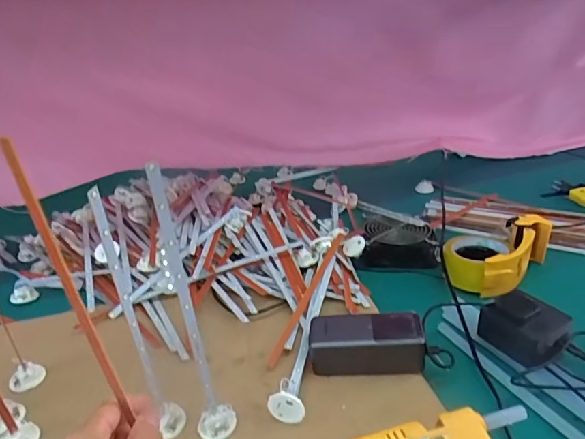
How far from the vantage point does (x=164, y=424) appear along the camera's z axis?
47.0cm

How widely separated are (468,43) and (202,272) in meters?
0.714

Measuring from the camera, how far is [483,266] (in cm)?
64.9

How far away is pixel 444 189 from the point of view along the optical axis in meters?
1.027

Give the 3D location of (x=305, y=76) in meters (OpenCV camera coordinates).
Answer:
(0.026, -0.296, 0.927)

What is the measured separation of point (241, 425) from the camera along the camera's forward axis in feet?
1.557

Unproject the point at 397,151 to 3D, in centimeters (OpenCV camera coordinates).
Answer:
(26.5, -17.0, 113.1)

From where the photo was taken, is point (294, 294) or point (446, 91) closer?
point (294, 294)

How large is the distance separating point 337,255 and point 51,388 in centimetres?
43.3

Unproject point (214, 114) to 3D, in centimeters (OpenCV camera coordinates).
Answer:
(-17.0, -22.8, 98.0)

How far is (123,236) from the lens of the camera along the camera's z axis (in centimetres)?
81.0

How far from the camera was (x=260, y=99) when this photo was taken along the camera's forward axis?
969mm

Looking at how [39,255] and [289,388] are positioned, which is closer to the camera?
[289,388]

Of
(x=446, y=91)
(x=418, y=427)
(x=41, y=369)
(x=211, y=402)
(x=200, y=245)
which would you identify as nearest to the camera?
(x=418, y=427)

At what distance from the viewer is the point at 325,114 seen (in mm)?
1043

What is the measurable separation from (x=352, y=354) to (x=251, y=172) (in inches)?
24.79

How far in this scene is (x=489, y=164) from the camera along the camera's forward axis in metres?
1.154

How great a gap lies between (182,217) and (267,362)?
1.200 ft

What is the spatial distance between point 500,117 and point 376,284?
0.737 metres

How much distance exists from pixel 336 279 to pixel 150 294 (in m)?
0.279

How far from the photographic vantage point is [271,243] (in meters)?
0.747

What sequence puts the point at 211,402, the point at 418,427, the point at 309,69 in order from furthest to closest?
1. the point at 309,69
2. the point at 211,402
3. the point at 418,427

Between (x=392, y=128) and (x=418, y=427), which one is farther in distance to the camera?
(x=392, y=128)
